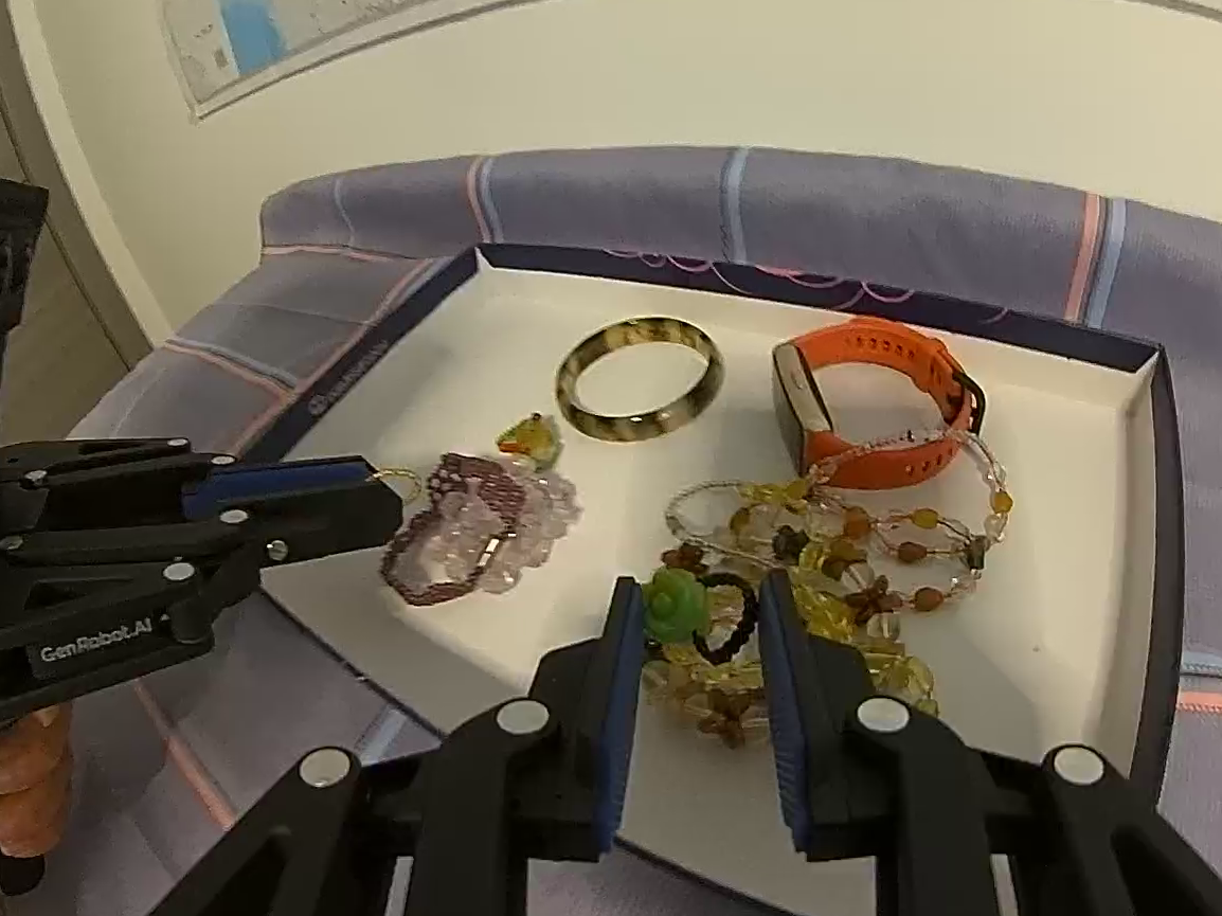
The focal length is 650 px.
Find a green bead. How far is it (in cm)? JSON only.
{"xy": [678, 604], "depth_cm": 12.9}
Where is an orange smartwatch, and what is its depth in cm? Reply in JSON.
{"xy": [895, 346], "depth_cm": 21.7}
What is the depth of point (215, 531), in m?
0.118
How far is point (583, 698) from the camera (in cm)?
8.5
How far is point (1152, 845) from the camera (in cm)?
4.8
